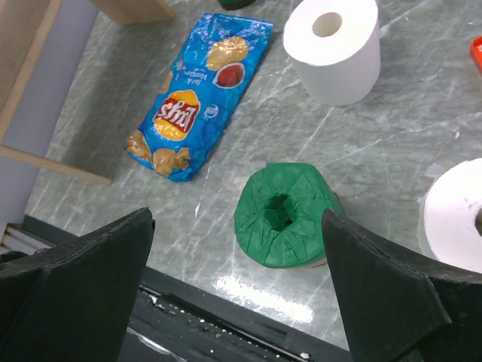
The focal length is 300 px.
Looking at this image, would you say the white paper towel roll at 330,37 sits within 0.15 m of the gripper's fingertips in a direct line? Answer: no
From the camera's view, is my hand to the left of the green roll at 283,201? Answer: yes
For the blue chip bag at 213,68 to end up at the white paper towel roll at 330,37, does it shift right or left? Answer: right
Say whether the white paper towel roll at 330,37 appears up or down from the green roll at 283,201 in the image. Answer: up
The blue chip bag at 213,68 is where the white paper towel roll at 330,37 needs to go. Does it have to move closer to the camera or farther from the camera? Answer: farther
